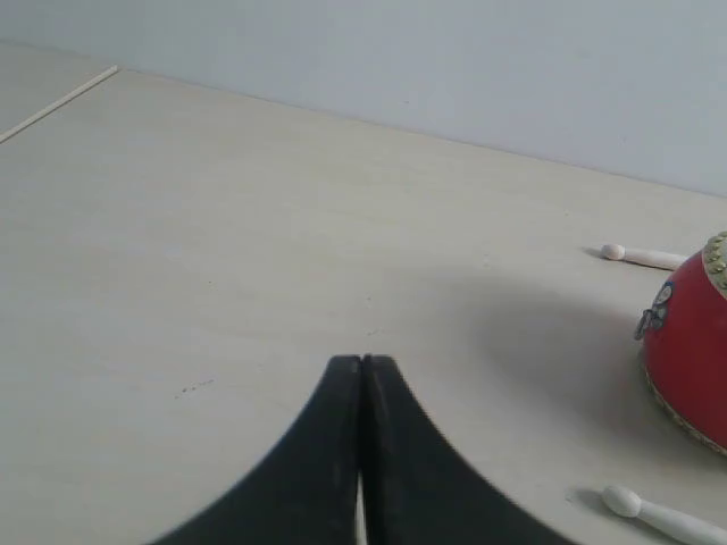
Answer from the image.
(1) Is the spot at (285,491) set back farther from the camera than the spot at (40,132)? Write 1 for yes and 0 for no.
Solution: 0
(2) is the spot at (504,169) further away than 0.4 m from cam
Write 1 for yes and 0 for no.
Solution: 1
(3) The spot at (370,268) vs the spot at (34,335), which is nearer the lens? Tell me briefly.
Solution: It's the spot at (34,335).
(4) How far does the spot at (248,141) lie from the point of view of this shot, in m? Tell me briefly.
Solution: Roughly 0.575 m.
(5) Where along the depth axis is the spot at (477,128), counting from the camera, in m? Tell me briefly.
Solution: Somewhere near 0.655 m.
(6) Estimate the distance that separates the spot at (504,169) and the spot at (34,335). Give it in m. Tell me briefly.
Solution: It's about 0.476 m.
